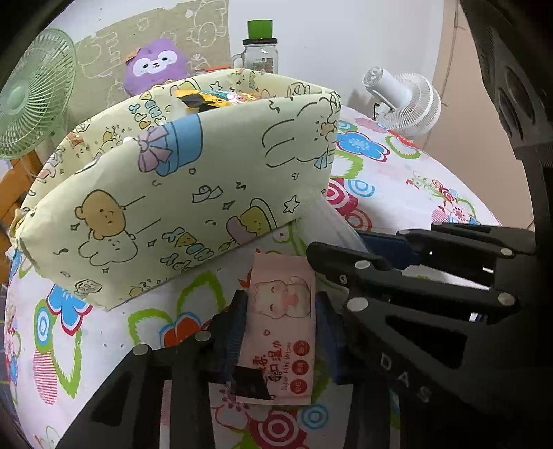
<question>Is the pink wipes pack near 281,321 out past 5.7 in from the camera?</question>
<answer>no</answer>
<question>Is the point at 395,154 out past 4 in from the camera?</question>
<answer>yes</answer>
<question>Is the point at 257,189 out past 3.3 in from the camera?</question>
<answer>yes</answer>
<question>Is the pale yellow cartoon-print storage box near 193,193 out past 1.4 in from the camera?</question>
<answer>yes</answer>
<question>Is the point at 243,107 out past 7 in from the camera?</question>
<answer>no</answer>
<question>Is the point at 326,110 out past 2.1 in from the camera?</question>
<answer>yes</answer>
